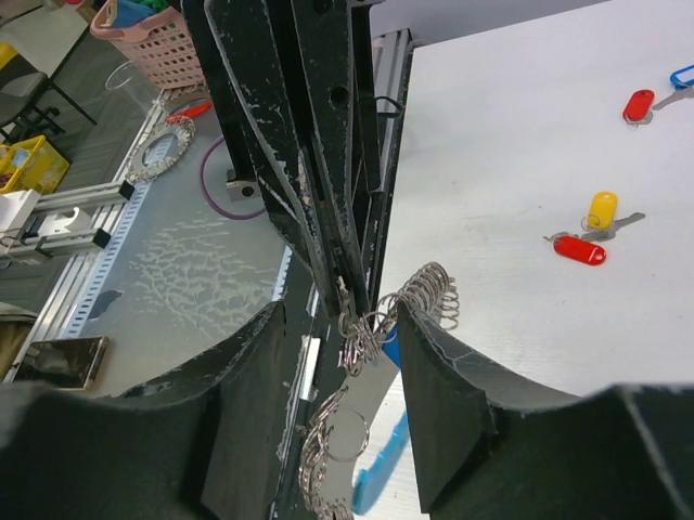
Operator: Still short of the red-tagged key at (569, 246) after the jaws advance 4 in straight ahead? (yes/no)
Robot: Yes.
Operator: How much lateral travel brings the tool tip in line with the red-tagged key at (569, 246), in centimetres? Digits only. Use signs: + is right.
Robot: 22.8
